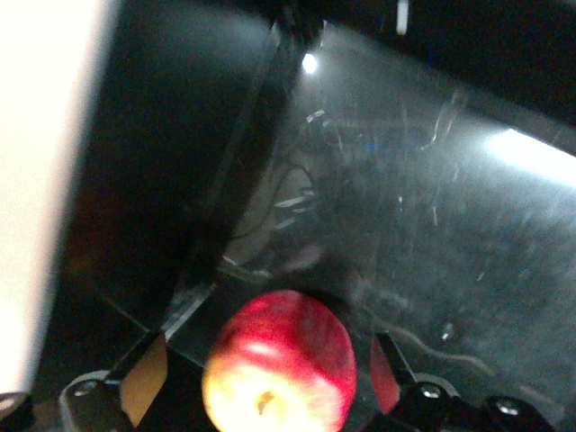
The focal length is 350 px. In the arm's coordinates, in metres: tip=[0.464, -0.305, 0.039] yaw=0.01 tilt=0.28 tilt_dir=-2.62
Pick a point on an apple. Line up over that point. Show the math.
Apple: at (280, 364)
Going straight down, the gripper lands at: (268, 351)
Offset right in the picture: about 0.011 m
Offset up in the picture: about 0.009 m (as if seen from straight overhead; perspective puts the point's pixel below the landing spot)
Picture right, in the arm's axes = (cos(yaw), sin(yaw)) = (cos(0.01), sin(0.01)) = (1.000, 0.010)
Picture up, in the arm's axes = (-sin(yaw), cos(yaw)) = (-0.010, 1.000)
Move = offset right * picture right + offset up * picture up = 0.011 * (1.000, 0.010) + 0.009 * (-0.010, 1.000) = (0.011, 0.009) m
New position = tip + move = (0.464, -0.305) + (0.011, 0.009) = (0.475, -0.296) m
Length of the move = sqrt(0.011^2 + 0.009^2) = 0.014 m
Lined up already (within 0.02 m)? 0.014 < 0.02, so yes
